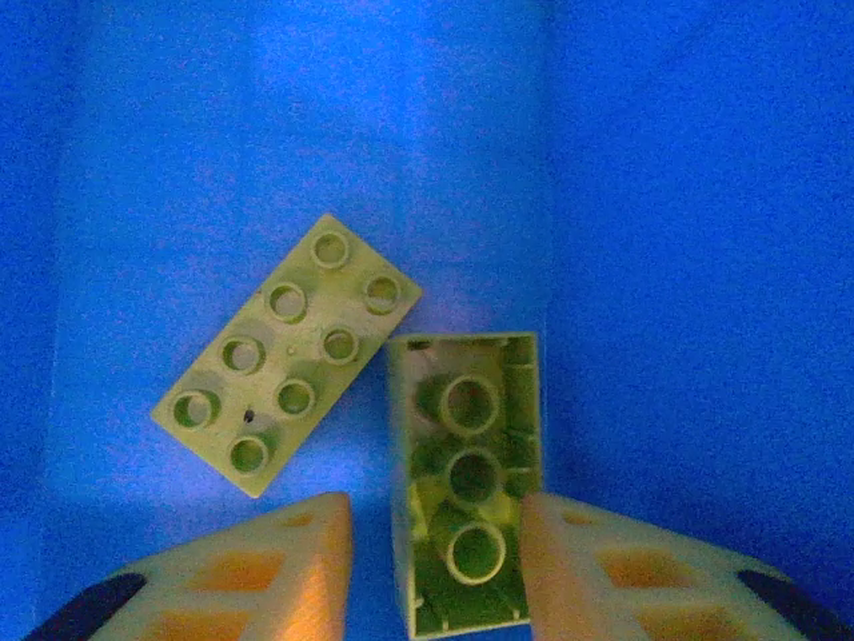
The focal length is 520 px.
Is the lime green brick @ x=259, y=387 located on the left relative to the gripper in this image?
Yes.
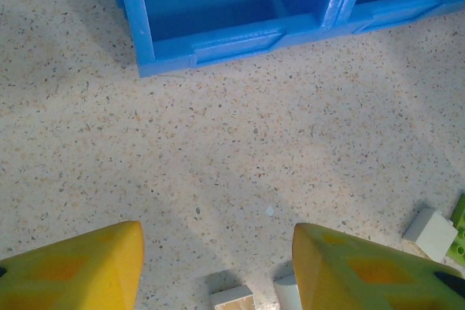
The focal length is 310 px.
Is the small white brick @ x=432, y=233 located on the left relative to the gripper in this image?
No.
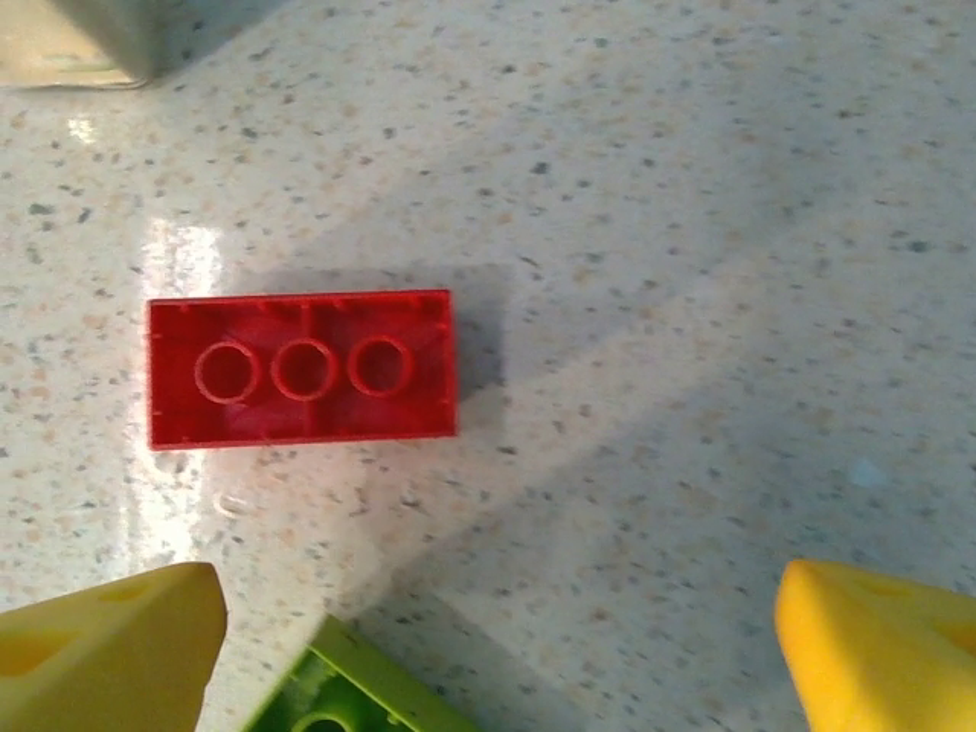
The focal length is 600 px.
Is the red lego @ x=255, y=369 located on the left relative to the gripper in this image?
Yes.
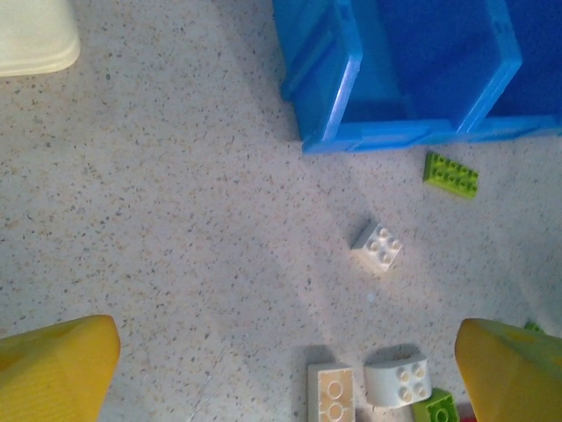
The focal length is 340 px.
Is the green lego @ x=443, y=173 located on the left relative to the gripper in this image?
No.
